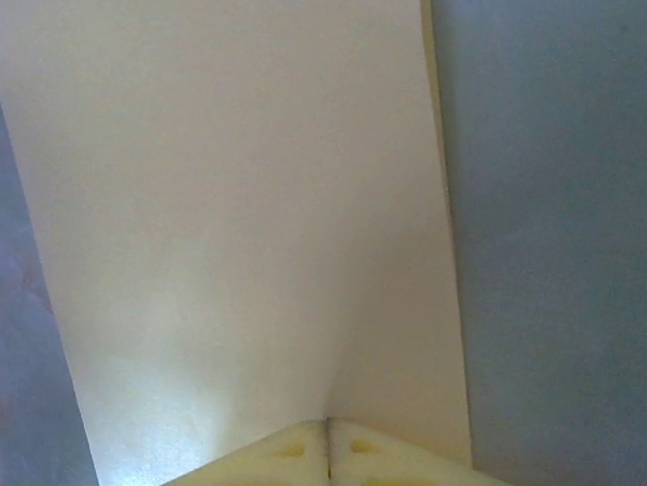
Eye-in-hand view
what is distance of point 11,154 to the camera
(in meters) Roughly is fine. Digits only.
0.13
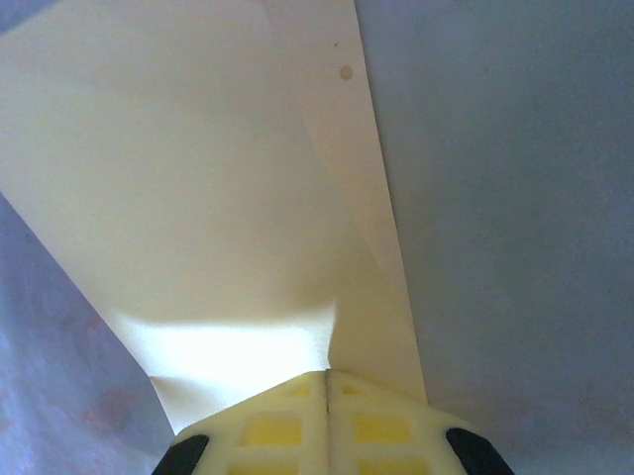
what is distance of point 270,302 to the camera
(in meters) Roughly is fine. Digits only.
0.10
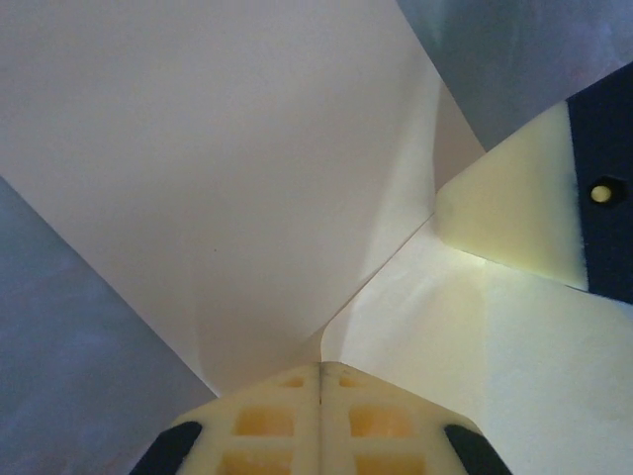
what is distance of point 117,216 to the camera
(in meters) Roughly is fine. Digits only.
0.08
